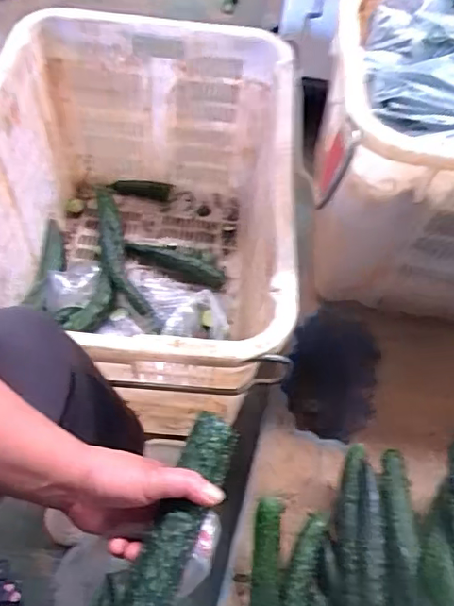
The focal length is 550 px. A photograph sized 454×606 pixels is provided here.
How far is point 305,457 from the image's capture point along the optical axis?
765 millimetres

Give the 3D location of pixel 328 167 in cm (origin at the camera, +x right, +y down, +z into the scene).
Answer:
(14.1, -18.8, 78.5)

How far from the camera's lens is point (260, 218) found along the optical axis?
1107 millimetres

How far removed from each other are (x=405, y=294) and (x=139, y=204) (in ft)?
1.985

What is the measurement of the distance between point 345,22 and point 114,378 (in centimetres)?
55.2

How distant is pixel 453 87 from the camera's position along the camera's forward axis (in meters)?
0.713

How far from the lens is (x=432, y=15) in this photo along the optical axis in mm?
825

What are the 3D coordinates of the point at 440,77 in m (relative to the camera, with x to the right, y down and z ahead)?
(0.266, -0.280, 0.715)

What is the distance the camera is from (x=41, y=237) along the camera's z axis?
109.7 cm

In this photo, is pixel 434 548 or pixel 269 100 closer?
pixel 434 548

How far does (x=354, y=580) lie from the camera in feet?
2.013

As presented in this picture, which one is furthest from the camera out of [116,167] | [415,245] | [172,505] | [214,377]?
[116,167]

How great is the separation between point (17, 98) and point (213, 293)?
470 millimetres

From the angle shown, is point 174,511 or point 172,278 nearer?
point 174,511

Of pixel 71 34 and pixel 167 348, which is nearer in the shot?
pixel 167 348

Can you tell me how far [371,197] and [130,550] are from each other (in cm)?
50.9

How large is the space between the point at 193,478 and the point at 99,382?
236 mm

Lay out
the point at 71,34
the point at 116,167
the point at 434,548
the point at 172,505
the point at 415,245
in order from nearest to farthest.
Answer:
the point at 172,505 → the point at 434,548 → the point at 415,245 → the point at 71,34 → the point at 116,167

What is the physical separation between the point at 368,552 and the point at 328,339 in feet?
1.231

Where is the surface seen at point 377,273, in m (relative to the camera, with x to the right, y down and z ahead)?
(0.222, -0.043, 0.829)

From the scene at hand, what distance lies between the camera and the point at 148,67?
1031 mm

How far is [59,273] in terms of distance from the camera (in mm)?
995

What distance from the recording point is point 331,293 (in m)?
0.889
